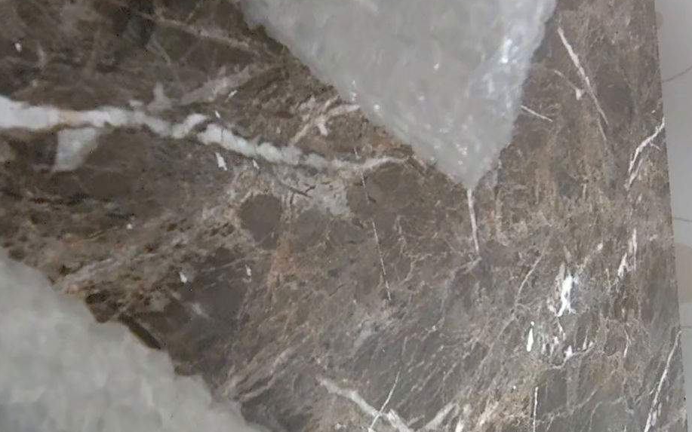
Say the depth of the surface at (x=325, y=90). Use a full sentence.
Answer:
Along the camera's viewing axis, the surface at (x=325, y=90) is 0.178 meters out.
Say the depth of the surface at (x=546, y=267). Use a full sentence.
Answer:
Along the camera's viewing axis, the surface at (x=546, y=267) is 0.295 meters out.
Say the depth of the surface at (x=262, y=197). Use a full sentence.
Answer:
Along the camera's viewing axis, the surface at (x=262, y=197) is 0.158 meters out.
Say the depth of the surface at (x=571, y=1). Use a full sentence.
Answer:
Along the camera's viewing axis, the surface at (x=571, y=1) is 0.322 meters out.
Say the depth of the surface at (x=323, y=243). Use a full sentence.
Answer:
Along the camera's viewing axis, the surface at (x=323, y=243) is 0.176 meters out.
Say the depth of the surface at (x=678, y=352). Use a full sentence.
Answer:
Along the camera's viewing axis, the surface at (x=678, y=352) is 0.467 meters out.
